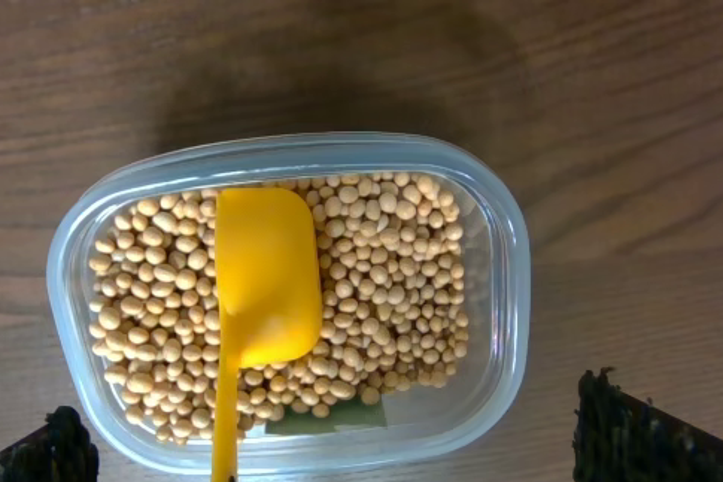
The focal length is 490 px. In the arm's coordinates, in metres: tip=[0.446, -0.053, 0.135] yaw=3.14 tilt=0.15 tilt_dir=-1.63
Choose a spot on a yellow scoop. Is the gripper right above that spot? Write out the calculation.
Yellow scoop: pixel (267, 261)
Spot straight below the gripper: (316, 315)
Error right in the image ≈ -0.016 m
Error up in the image ≈ 0.019 m
Image right, in the arm's axes = (cos(yaw), sin(yaw)) = (cos(3.14), sin(3.14)) = (-1.000, 0.002)
Image up, in the arm's axes = (-sin(yaw), cos(yaw)) = (-0.002, -1.000)
Move = error right × image right + error up × image up = -0.016 × (-1.000, 0.002) + 0.019 × (-0.002, -1.000) = (0.016, -0.019) m
Goal = tip + move = (0.446, -0.053) + (0.016, -0.019) = (0.462, -0.072) m
Distance to move = √(0.016² + (-0.019)²) = 0.025 m
Lined up (within 0.02 m)? 0.025 ≥ 0.02, so no
